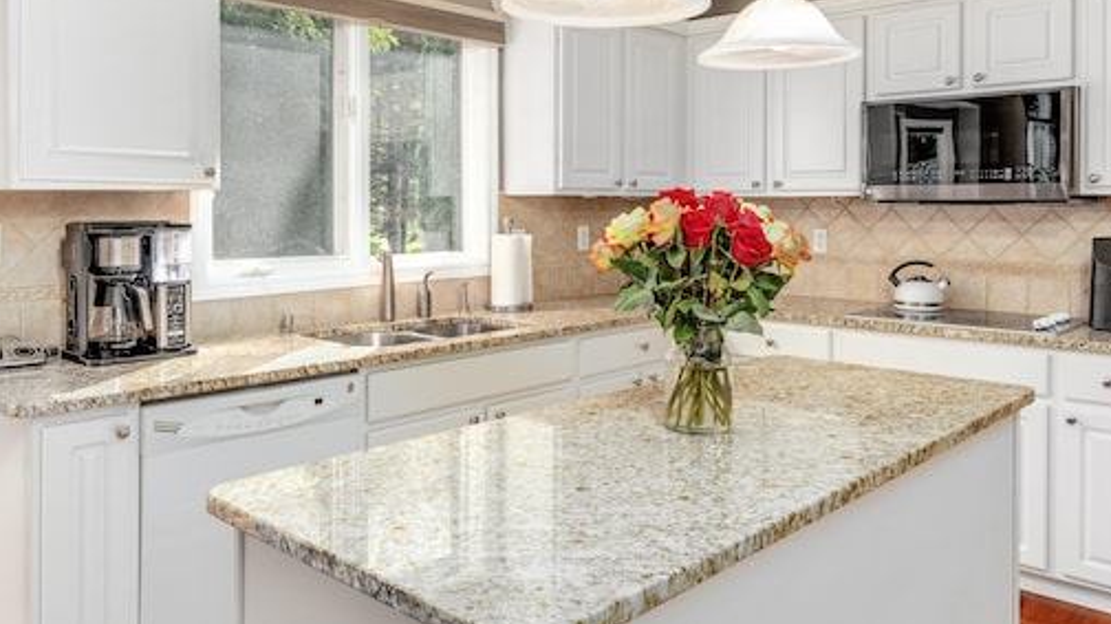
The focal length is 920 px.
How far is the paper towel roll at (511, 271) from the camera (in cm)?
384.7
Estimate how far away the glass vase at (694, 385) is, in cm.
170.4
